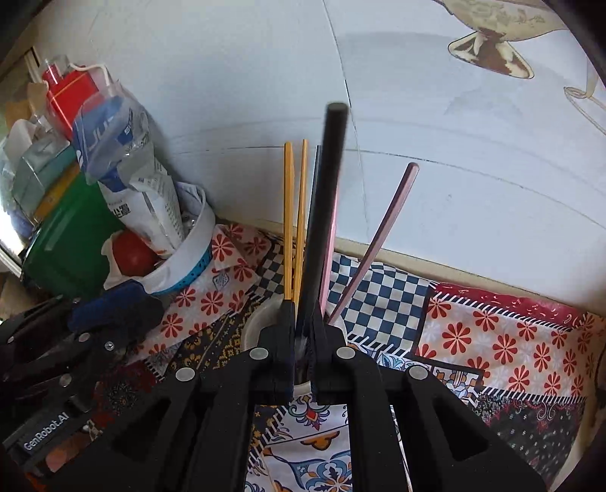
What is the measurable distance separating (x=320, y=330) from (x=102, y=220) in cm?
44.0

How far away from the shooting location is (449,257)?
0.210 meters

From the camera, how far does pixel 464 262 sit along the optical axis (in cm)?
20.0

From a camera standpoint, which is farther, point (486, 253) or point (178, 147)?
point (178, 147)

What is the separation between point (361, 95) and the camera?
0.429 ft

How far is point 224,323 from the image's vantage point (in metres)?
0.313

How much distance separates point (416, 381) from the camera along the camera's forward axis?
0.061 metres

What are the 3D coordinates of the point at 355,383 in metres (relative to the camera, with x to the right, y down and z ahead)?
(0.018, 0.042, 0.063)

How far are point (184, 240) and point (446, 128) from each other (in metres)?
0.306

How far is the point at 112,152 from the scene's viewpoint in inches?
6.90

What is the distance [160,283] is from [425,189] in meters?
0.315

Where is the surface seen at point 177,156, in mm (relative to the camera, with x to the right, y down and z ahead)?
(-184, -145, 308)

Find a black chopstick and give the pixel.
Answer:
(326, 212)

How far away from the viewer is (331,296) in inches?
11.32

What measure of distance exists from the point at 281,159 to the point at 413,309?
22.6cm

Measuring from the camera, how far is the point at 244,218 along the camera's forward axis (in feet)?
1.198

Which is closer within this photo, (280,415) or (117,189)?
(117,189)

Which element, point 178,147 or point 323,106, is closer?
point 323,106
